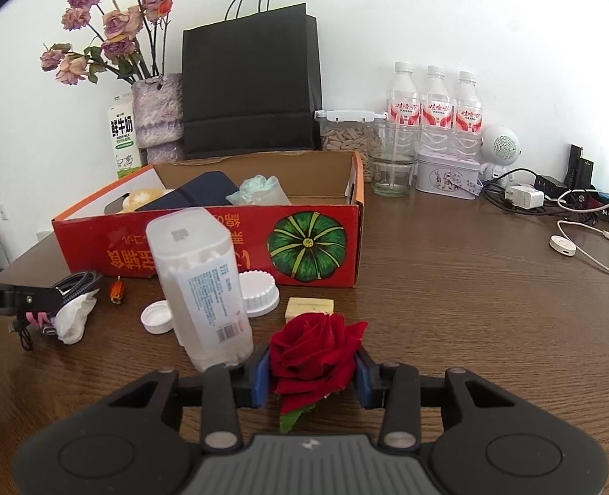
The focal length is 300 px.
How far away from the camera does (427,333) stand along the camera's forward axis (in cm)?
19.0

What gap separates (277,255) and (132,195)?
0.737 ft

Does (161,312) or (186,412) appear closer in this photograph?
(186,412)

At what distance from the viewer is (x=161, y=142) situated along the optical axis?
54.6 cm

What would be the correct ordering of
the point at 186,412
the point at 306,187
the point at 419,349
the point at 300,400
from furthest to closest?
the point at 306,187, the point at 419,349, the point at 186,412, the point at 300,400

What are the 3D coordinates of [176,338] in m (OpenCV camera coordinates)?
(-0.091, 0.062, 0.194)

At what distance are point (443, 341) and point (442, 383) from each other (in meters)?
0.11

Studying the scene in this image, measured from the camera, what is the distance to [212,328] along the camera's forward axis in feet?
0.49

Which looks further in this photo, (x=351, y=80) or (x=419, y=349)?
(x=351, y=80)

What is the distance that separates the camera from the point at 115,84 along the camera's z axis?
61.3 cm

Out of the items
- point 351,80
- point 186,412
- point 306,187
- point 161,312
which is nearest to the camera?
point 186,412

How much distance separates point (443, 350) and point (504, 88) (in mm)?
576

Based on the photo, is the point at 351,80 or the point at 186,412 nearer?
the point at 186,412

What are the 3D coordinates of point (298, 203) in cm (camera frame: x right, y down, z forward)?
(-0.8, -6.2, 42.6)

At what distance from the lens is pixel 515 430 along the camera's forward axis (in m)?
0.04

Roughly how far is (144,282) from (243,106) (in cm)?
37.0

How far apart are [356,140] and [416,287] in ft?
1.07

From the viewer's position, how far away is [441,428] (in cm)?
12.4

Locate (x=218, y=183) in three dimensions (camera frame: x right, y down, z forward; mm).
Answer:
(-99, -76, 337)

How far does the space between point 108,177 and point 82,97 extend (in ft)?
0.92

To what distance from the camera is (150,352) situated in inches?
7.18

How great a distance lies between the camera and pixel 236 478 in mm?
40

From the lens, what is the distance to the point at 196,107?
0.51m
